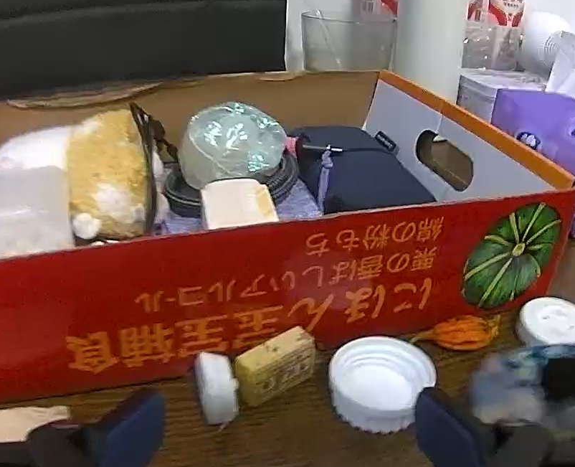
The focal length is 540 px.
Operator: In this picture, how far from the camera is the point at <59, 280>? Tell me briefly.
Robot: Close to 171 mm.
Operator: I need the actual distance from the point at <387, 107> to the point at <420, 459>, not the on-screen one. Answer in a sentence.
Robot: I get 291 mm.
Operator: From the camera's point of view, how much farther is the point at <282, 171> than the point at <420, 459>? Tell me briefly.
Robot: 152 mm, approximately.
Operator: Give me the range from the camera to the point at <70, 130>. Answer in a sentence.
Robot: That's 329 mm.
